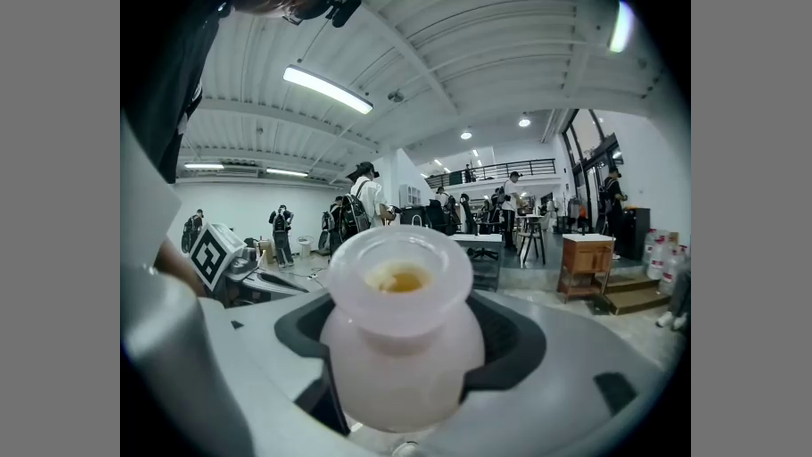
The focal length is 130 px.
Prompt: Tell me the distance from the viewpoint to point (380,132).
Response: 2.47 metres

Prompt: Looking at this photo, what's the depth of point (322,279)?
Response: 2.24 metres

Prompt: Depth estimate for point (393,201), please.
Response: 2.80 metres

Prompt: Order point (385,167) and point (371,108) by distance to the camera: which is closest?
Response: Point (371,108)

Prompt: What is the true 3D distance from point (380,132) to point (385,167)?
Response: 0.76 metres

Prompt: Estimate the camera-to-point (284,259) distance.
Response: 2.89 metres

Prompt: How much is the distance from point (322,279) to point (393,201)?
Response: 2.12 metres

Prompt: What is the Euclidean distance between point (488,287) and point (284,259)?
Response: 4.70 metres

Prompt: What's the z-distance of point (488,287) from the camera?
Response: 1.67 metres

